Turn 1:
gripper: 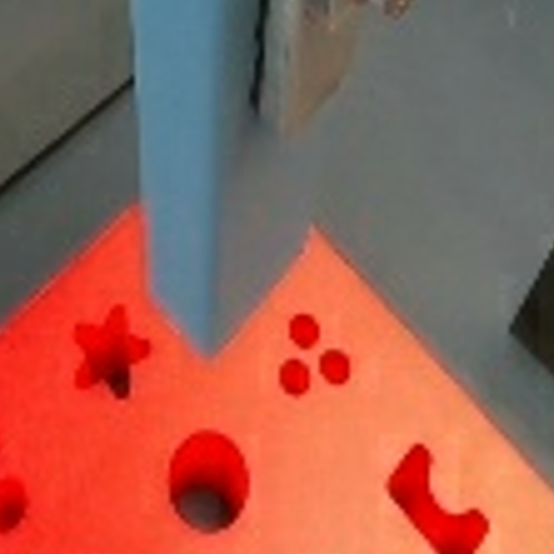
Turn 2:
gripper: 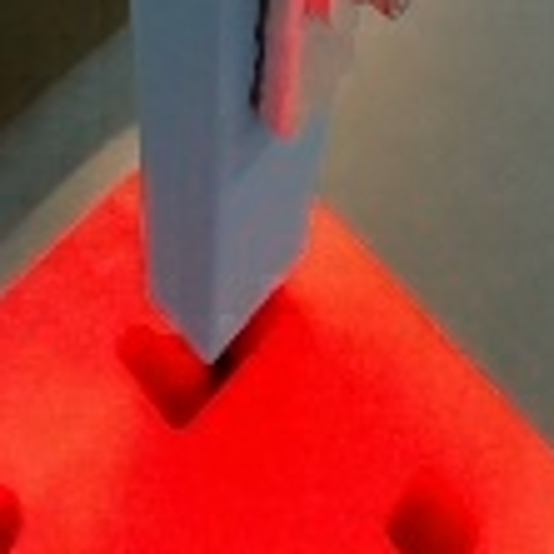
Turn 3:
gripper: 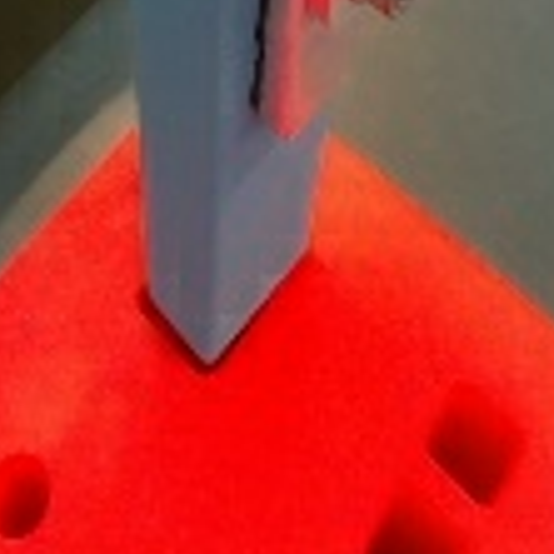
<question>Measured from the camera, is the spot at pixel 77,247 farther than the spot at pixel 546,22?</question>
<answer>No.</answer>
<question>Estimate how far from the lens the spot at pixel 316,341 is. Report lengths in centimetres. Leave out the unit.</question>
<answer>19.7</answer>
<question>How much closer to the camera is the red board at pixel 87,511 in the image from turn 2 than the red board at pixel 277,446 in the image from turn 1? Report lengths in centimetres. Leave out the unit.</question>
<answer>17.3</answer>
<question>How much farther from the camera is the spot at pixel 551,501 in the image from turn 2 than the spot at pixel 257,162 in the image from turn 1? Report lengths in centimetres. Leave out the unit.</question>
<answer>3.3</answer>
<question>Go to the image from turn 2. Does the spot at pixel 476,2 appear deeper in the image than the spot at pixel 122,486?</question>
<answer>Yes.</answer>
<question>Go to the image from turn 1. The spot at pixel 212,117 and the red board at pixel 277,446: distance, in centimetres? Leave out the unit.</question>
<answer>22.7</answer>
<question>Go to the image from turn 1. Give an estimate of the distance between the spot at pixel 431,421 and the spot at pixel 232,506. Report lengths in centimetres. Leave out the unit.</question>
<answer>10.1</answer>
